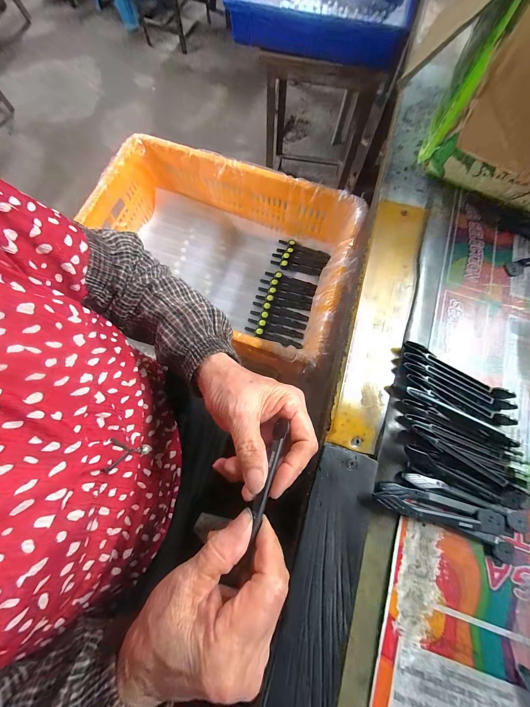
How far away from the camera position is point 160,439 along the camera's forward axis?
30.6cm

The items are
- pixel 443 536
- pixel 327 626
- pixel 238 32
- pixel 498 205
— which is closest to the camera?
pixel 327 626

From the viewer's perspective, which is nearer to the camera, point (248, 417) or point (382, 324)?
point (248, 417)

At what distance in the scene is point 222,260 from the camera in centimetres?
62.0

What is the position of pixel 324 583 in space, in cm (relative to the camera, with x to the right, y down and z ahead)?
(4.6, 17.8, 19.9)

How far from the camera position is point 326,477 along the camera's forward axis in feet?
0.72

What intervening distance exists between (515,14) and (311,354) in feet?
1.17

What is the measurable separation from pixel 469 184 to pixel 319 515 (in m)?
0.40

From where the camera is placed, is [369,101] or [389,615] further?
[369,101]

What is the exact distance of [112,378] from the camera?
24.1cm

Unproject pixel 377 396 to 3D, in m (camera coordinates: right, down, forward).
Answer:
(0.106, 0.041, 0.243)

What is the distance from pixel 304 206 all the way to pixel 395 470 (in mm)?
515

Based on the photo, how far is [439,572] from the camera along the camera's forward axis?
0.21 meters

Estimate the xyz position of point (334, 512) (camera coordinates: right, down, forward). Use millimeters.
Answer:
(58, 131, 212)

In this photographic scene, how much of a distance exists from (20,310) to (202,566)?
0.20 meters

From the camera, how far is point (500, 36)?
0.22m

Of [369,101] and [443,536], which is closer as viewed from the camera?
[443,536]

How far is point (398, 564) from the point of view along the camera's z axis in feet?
0.69

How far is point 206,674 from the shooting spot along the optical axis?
0.13 meters

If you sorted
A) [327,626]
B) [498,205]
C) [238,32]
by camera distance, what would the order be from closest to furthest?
[327,626] < [498,205] < [238,32]

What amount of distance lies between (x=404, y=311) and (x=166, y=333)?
0.25 meters

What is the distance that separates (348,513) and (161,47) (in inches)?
106.13

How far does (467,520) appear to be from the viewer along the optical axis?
20.7 centimetres
